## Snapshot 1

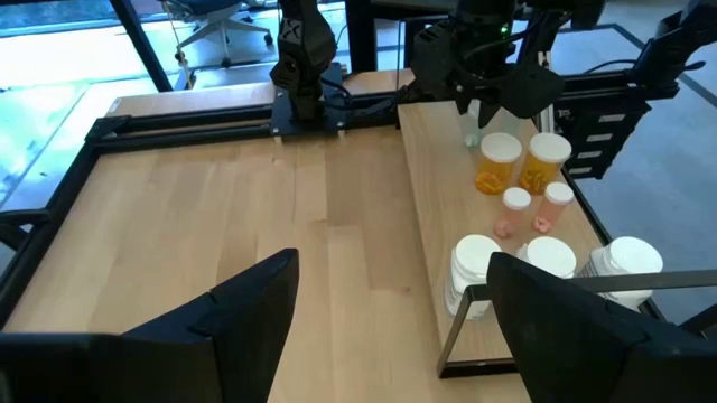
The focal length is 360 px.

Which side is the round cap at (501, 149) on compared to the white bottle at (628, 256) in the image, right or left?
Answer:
left
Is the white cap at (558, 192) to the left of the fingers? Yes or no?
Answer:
no
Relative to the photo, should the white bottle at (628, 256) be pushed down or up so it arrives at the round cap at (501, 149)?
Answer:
up
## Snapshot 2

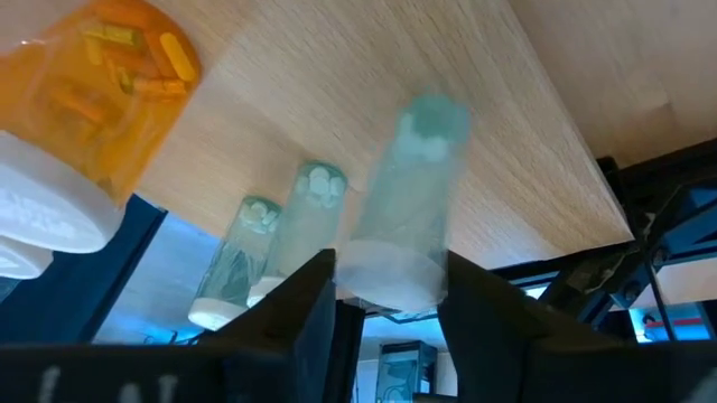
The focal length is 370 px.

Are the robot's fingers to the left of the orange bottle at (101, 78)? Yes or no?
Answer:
no
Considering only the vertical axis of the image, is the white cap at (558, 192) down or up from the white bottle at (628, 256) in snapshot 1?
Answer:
up
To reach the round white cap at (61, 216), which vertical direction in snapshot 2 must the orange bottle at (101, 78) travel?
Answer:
down
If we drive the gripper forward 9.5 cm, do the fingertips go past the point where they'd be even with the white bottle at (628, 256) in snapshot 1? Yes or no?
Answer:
no
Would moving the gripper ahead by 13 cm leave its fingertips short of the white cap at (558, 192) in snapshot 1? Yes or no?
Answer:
yes
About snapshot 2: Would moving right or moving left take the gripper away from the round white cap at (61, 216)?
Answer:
right
